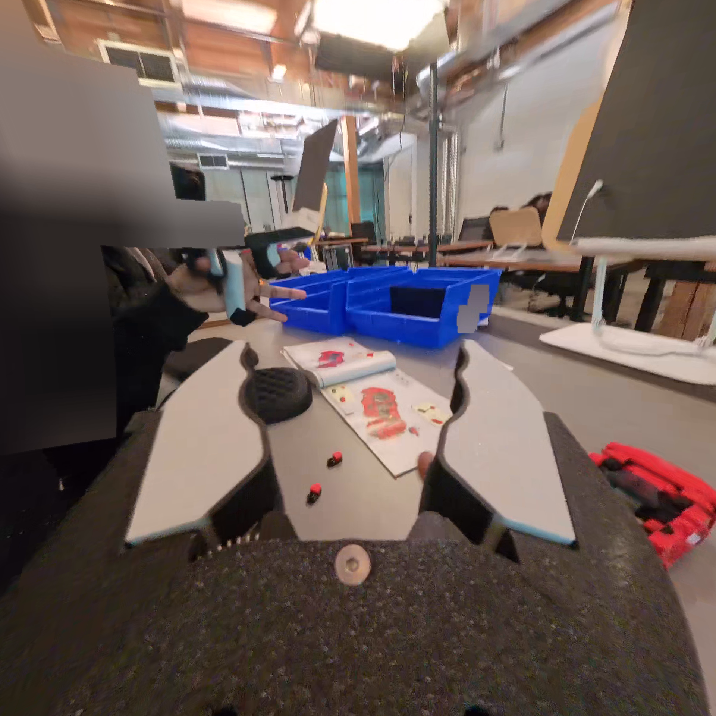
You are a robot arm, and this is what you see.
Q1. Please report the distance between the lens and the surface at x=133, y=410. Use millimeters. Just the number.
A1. 395

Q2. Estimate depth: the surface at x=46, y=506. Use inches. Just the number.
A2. 10.3

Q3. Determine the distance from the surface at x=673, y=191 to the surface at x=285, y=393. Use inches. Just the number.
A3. 22.3

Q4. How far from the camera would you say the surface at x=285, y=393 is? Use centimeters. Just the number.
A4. 37.0

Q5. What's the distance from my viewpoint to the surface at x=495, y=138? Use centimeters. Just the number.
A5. 473.2

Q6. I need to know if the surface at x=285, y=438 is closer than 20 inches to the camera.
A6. Yes

